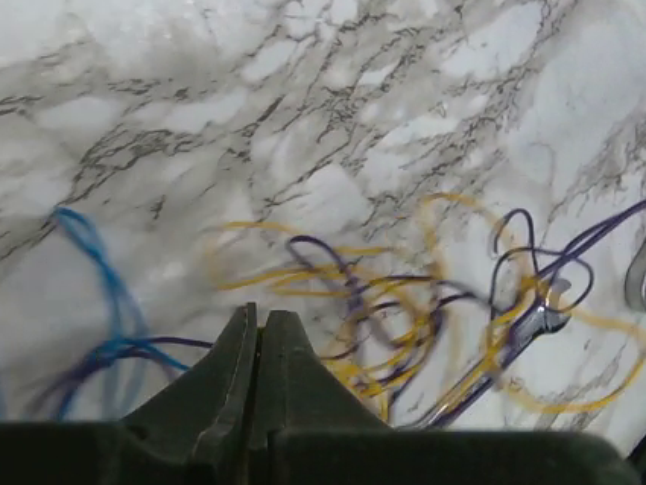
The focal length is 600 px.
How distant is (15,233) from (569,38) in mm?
275

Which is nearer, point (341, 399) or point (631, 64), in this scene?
point (341, 399)

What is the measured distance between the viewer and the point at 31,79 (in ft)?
0.511

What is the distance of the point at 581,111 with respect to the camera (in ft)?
1.056

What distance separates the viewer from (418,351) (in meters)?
0.263

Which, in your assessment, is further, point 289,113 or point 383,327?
point 383,327

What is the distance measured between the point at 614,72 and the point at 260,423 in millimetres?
333

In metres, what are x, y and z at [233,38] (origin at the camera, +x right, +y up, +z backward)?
(-0.029, 0.066, -0.192)

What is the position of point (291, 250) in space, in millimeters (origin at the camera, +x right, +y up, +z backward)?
(-12, -3, -215)

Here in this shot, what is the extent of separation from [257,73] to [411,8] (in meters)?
0.078

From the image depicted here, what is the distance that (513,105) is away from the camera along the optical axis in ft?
0.933

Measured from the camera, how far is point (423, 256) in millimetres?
258

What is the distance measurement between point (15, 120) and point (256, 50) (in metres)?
0.080

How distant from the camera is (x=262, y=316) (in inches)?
8.26

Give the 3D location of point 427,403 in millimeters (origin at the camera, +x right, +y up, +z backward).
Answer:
(47, -73, -271)

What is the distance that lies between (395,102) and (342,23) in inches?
1.51

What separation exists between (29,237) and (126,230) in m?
0.028

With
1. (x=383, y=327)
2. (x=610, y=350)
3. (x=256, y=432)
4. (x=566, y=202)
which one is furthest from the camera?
(x=610, y=350)

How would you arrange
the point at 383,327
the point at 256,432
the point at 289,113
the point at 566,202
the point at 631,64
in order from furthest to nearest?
the point at 631,64 > the point at 566,202 > the point at 383,327 > the point at 289,113 > the point at 256,432

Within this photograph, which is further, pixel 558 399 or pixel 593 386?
pixel 593 386

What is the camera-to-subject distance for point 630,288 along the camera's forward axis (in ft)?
1.220

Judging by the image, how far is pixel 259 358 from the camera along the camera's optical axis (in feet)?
0.349

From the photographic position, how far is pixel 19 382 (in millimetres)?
162
